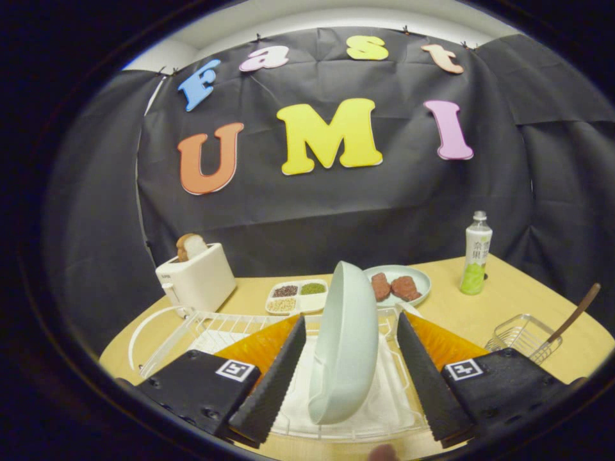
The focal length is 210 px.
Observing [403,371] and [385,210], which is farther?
[385,210]

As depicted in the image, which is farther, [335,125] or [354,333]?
[335,125]

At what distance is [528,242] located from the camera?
1.740 feet

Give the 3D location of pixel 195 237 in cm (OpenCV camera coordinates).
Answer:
(-32.1, 2.1, 52.1)

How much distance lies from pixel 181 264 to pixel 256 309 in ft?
0.74

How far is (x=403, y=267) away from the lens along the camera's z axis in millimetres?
535

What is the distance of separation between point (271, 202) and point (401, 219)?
0.45 m

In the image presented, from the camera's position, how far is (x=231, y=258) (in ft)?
2.54

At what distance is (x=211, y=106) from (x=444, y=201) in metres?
1.06

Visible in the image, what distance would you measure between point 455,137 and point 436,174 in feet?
0.68

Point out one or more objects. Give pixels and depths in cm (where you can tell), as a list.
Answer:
- brown-handled spoon (571,317)
- green-and-white bottle (476,255): 32.8 cm
- white toaster (196,278): 43.8 cm
- white wire dish rack (193,330)
- wooden table (533,288)
- pale green plate (347,339): 10.4 cm

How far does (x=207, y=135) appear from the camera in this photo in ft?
2.26

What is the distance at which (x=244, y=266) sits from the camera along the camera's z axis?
77.5 centimetres

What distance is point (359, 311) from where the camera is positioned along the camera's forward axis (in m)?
0.12

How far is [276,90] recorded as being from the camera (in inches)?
24.56

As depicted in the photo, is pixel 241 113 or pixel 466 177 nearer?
pixel 466 177

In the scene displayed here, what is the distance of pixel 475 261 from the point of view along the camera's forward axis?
0.33 m

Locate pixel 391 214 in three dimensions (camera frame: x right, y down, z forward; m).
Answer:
(0.279, -0.065, 0.654)
